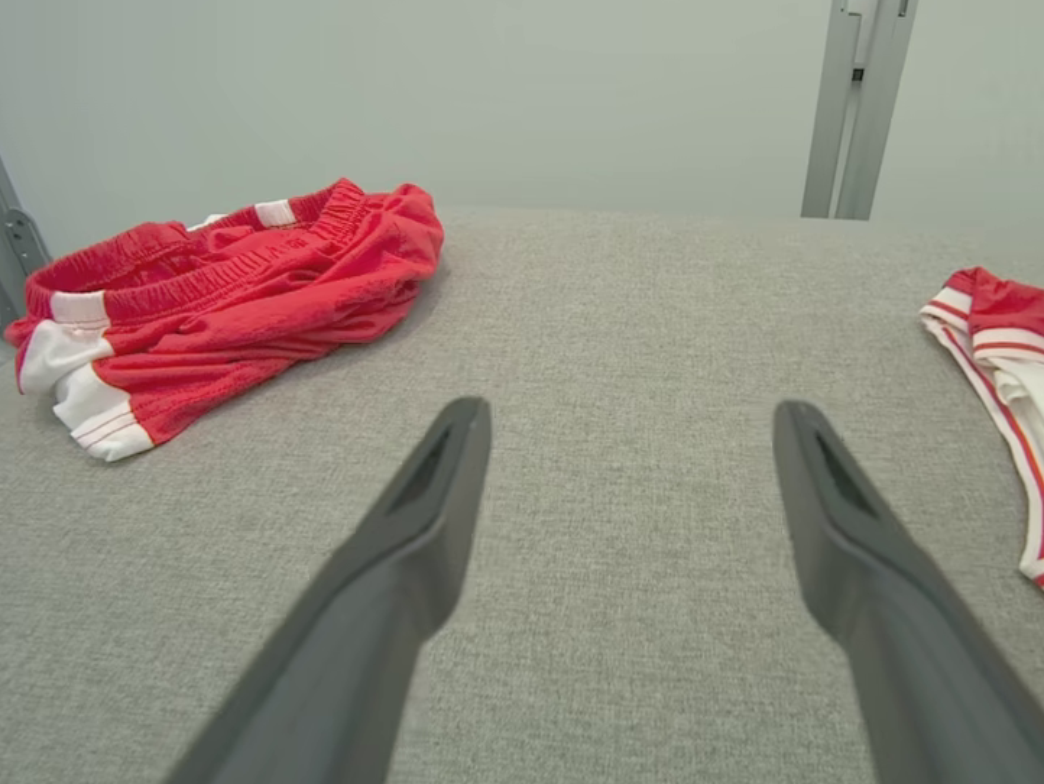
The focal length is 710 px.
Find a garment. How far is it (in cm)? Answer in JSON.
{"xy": [177, 314], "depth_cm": 30.9}
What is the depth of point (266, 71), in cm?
77.8
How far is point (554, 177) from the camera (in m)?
0.819
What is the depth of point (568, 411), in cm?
30.0
